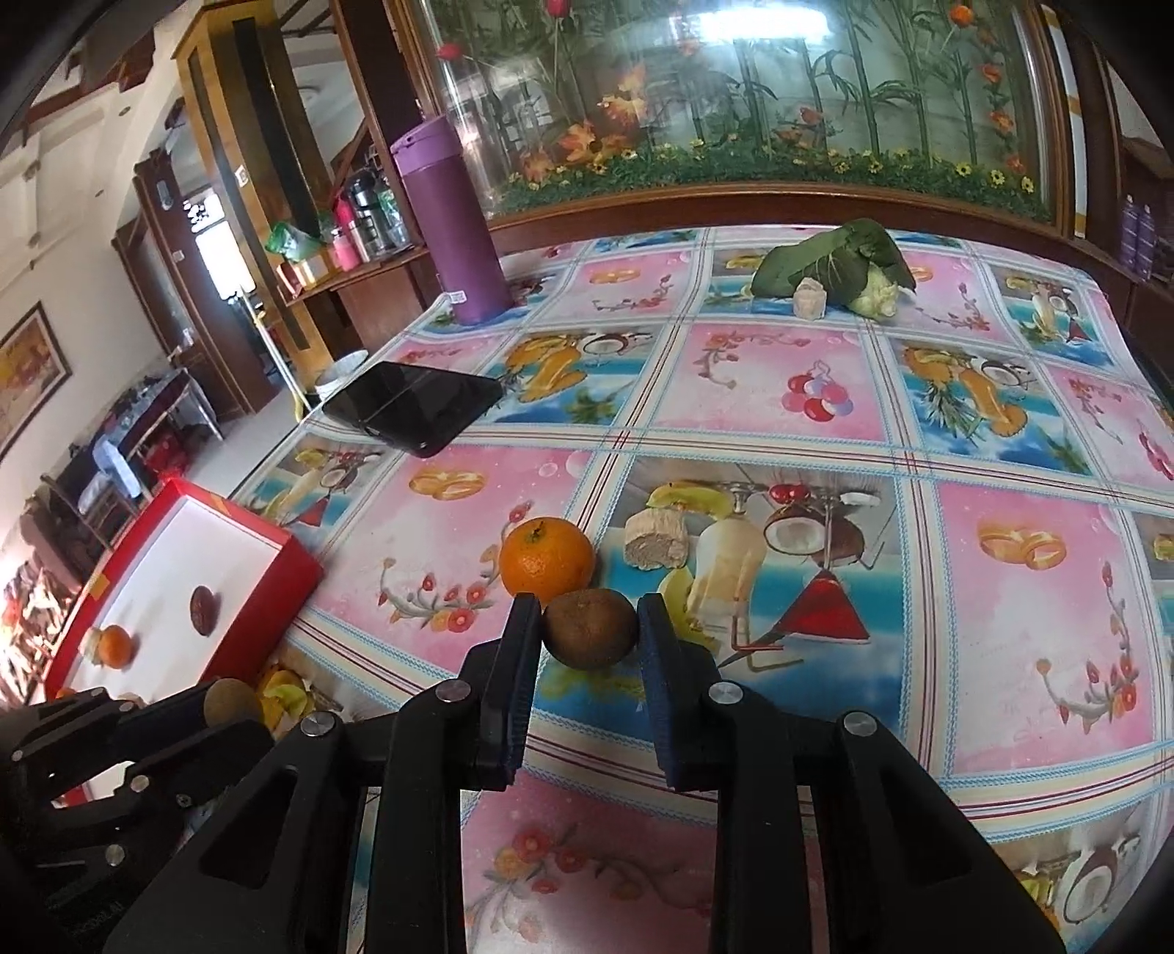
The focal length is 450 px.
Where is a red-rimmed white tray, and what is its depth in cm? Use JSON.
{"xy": [246, 574], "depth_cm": 21.7}
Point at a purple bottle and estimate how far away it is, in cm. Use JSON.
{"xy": [430, 160], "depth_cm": 31.3}
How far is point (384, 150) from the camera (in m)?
1.08
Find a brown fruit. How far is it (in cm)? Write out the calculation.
Pixel: (588, 627)
Endpoints: (590, 589), (590, 669)
Span in pixels = 669 - 589 = 80 px
True span: about 2.2 cm
Depth = focal length * true span / span in pixels = 450 * 2.2 / 80 = 12.4 cm
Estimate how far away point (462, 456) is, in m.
0.26
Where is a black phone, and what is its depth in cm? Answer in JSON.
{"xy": [409, 405], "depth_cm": 30.3}
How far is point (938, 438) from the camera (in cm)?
17.5
